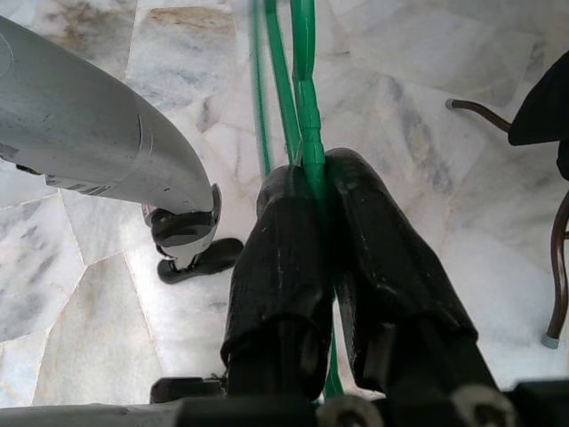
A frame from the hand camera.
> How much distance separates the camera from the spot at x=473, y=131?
I'd say 37.3 inches.
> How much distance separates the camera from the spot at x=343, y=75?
I'd say 40.2 inches.
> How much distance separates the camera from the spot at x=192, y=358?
I'd say 28.4 inches.
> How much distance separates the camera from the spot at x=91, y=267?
I'd say 31.3 inches.
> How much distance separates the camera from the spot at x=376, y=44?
I'd say 42.2 inches.
